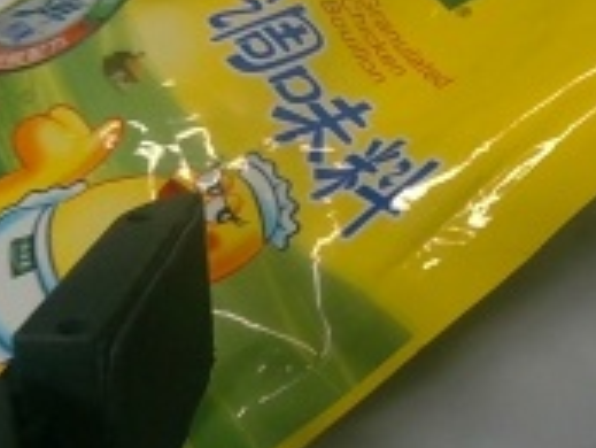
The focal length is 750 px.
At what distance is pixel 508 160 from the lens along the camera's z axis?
0.12 m

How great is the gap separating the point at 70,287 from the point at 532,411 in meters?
0.09

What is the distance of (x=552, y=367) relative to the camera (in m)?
0.13

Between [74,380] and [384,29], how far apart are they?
0.327ft

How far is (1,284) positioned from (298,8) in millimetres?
73

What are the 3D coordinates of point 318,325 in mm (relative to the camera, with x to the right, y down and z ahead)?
(4, 16, 117)

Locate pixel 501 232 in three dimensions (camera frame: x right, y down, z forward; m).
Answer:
(0.033, 0.001, 0.119)

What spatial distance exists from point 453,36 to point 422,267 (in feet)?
0.17

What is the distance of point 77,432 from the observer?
68mm

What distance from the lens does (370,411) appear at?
132 millimetres

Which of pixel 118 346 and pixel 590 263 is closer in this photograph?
pixel 118 346

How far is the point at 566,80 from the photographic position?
0.13 m

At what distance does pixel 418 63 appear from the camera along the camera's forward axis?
140 millimetres

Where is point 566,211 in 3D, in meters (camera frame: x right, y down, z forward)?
(0.044, -0.002, 0.119)

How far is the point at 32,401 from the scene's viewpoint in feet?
0.22

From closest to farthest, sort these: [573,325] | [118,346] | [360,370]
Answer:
[118,346], [360,370], [573,325]

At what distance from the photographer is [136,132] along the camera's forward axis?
0.447ft

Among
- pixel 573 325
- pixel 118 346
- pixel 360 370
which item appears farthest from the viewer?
pixel 573 325

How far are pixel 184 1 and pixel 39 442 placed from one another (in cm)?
10.9

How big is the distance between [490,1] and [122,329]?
110 millimetres

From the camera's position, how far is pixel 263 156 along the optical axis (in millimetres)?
131

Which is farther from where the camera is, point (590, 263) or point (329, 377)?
point (590, 263)

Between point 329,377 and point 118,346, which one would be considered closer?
point 118,346
